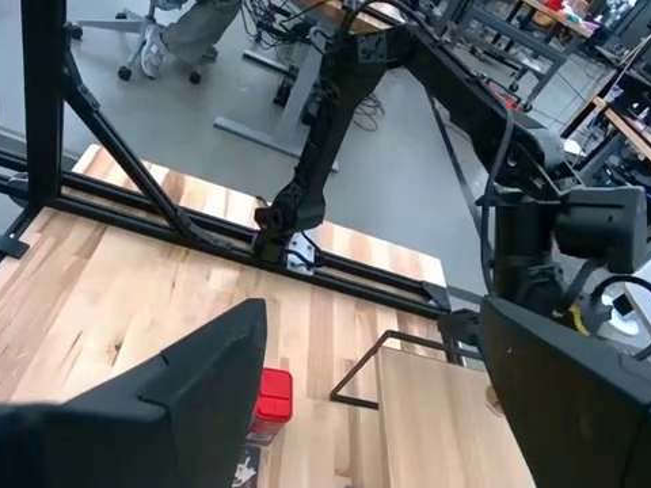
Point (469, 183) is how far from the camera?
Point (469, 183) sits about 300.3 centimeters away.
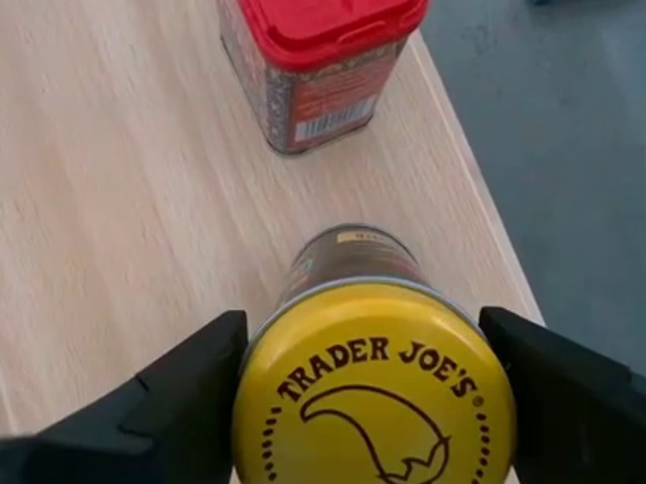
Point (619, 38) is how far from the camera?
Point (619, 38) sits about 115.8 centimeters away.
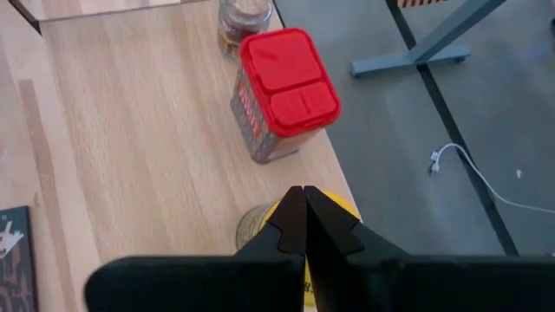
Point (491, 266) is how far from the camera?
Point (491, 266) sits about 3.6 centimeters away.
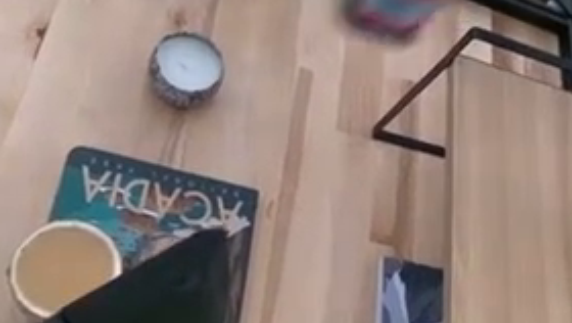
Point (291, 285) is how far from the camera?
Point (291, 285) sits about 54.7 centimeters away.
